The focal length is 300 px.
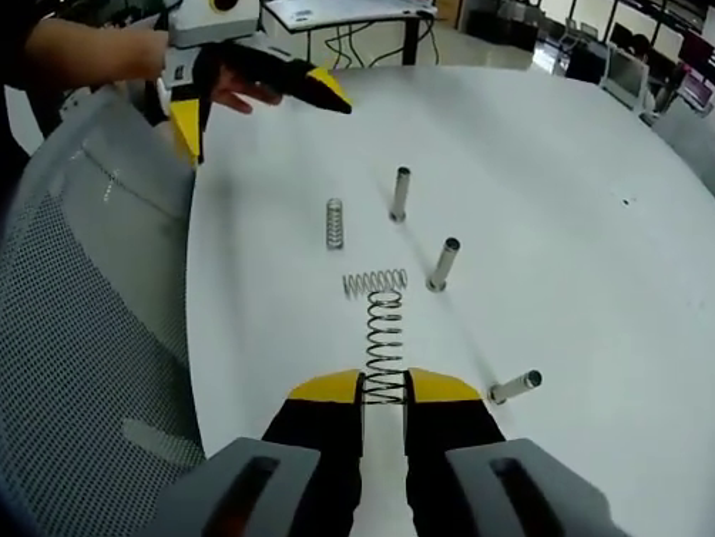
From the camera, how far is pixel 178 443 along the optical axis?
0.605ft

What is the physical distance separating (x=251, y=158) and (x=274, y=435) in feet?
1.163

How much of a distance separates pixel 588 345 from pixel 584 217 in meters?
0.180

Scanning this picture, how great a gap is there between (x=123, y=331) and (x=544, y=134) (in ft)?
2.046

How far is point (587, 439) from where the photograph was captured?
0.542 ft

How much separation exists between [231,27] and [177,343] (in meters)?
0.277

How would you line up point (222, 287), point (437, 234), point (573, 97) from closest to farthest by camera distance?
point (222, 287) < point (437, 234) < point (573, 97)

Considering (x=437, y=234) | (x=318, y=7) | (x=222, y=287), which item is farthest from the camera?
(x=318, y=7)

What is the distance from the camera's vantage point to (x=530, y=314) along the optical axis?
0.234m

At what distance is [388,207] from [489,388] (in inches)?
7.77

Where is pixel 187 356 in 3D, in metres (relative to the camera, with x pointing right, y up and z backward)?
(-0.156, -0.084, -0.239)

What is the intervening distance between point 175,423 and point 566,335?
34.1 centimetres

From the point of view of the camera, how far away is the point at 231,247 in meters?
0.274

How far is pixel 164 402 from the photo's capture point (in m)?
0.192

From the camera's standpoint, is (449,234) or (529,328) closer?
(529,328)

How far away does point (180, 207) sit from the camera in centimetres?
30.3

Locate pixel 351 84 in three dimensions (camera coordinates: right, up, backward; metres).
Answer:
(-0.016, 0.333, -0.478)

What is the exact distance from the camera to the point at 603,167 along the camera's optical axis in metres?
0.370

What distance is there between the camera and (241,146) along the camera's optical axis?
36.8cm

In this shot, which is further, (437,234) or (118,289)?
(437,234)

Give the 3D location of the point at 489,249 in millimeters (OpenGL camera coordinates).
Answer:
(128, 16, -274)

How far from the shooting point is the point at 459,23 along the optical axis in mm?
3416

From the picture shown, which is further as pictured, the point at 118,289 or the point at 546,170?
the point at 546,170
